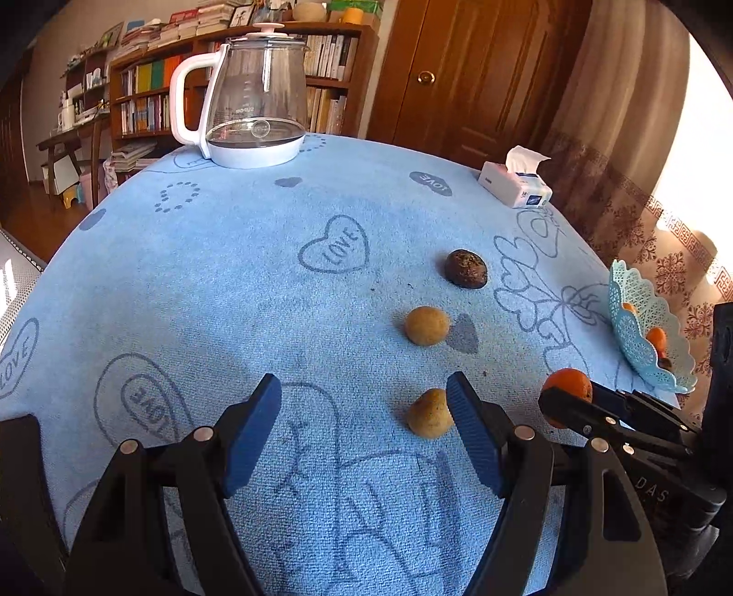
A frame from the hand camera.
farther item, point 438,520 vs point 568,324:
point 568,324
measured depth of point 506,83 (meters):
0.860
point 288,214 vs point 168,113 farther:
point 168,113
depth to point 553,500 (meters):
0.115
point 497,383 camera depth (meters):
0.176
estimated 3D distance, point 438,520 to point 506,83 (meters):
1.463
